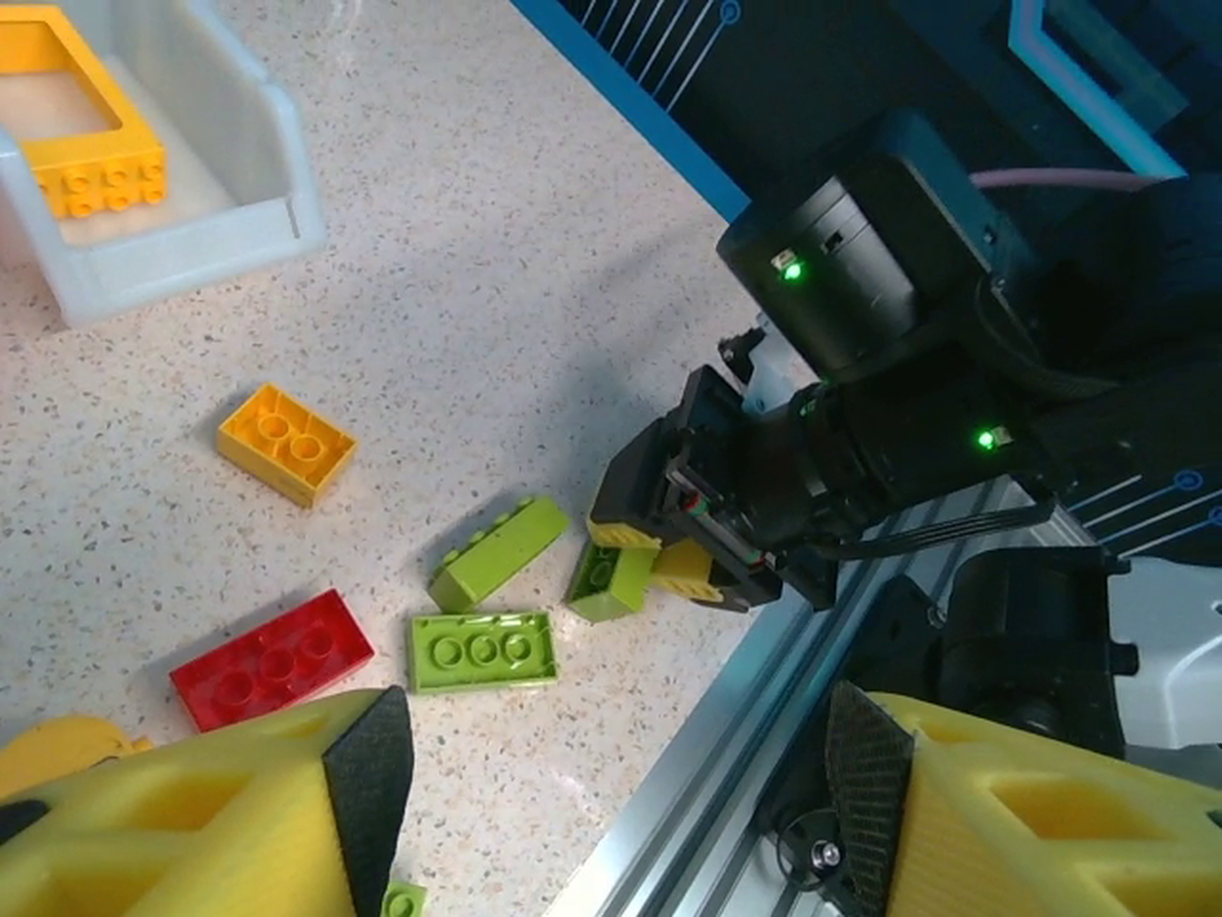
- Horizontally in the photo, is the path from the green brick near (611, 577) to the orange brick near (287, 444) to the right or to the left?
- Left.
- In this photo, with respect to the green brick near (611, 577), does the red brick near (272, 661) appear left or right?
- Left.
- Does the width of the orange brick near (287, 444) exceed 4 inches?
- No.
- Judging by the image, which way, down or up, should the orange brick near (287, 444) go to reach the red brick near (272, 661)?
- Down.
